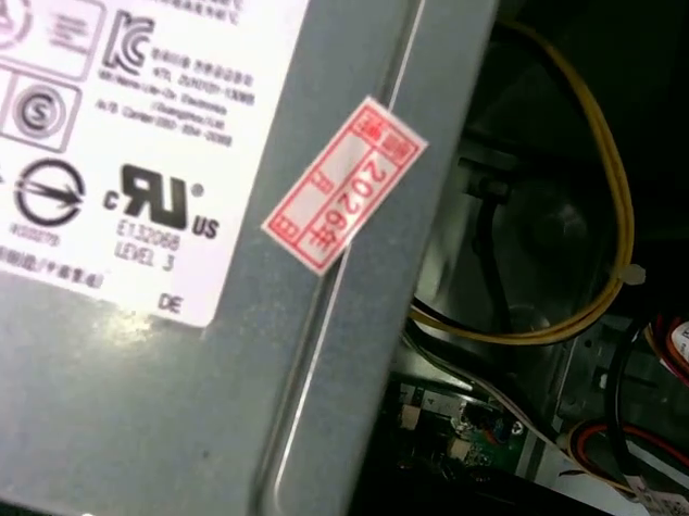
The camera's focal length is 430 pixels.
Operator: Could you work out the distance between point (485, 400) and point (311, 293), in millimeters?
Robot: 165
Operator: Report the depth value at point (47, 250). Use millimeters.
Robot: 37
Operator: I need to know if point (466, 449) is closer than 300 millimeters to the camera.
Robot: Yes.
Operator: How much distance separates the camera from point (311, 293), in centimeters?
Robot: 4
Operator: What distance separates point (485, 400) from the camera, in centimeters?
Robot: 18
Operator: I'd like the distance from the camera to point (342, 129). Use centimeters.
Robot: 4
